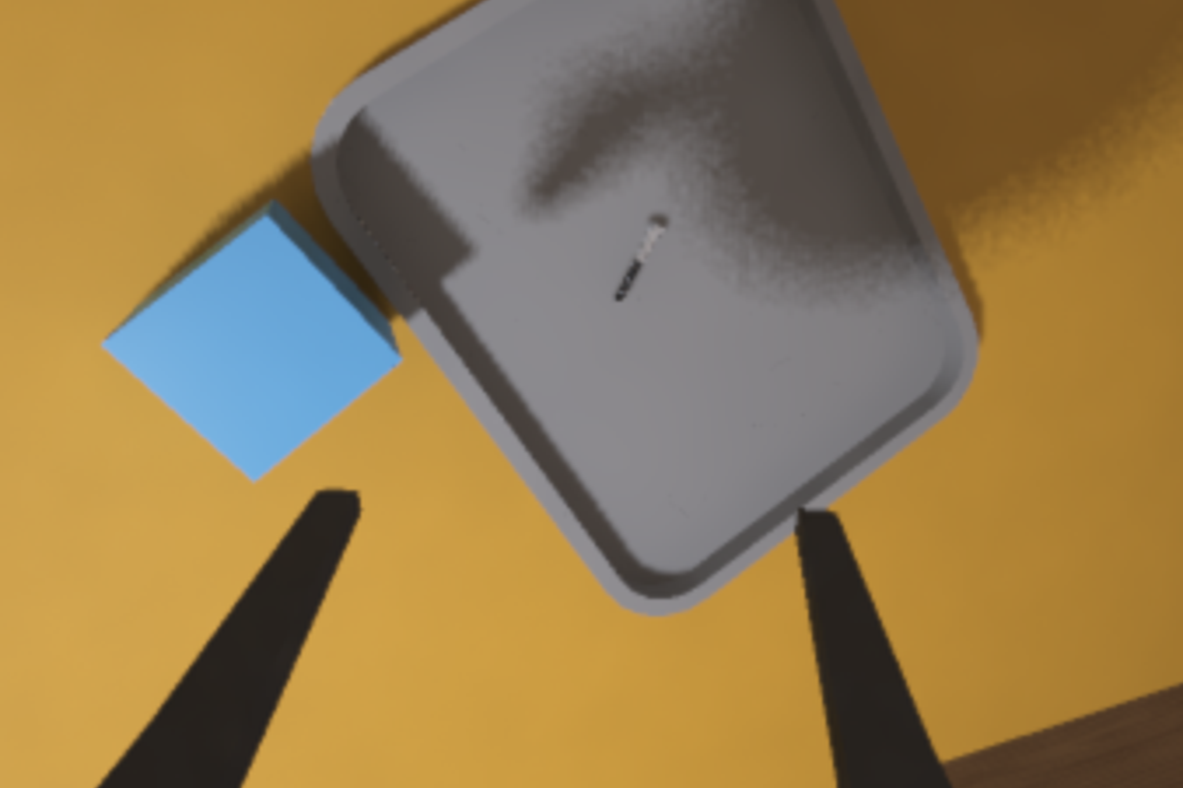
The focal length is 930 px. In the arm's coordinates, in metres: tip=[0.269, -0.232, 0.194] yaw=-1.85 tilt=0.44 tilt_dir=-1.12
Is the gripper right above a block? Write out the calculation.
Block: at (257, 341)
Where the gripper would land: (486, 368)
Gap right in the image ≈ -0.052 m
Gap up in the image ≈ 0.016 m
Image right, in the arm's axes = (cos(yaw), sin(yaw)) = (cos(-1.85), sin(-1.85)) = (-0.276, -0.961)
Image up, in the arm's axes = (-sin(yaw), cos(yaw)) = (0.961, -0.276)
Move = gap right × image right + gap up × image up = -0.052 × (-0.276, -0.961) + 0.016 × (0.961, -0.276) = (0.030, 0.046) m
Target = tip + move = (0.269, -0.232) + (0.030, 0.046) = (0.299, -0.186) m
Length of the move = √(0.030² + 0.046²) = 0.055 m
Lined up (within 0.02 m)? 0.055 ≥ 0.02, so no
